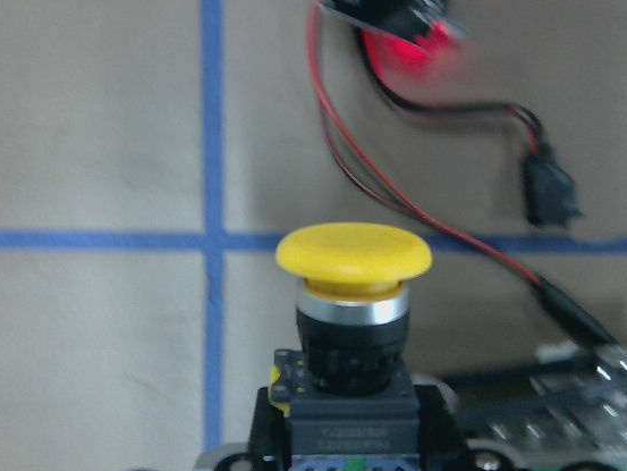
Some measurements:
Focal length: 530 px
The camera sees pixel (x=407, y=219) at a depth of 26 cm.
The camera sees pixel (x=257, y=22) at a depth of 23 cm.
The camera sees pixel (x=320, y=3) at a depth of 22 cm.
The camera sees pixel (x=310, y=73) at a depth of 24 cm.
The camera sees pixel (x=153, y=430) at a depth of 27 cm.
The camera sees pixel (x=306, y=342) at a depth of 14 cm.
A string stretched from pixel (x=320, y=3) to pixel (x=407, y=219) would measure 11 cm.
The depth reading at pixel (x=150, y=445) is 28 cm.
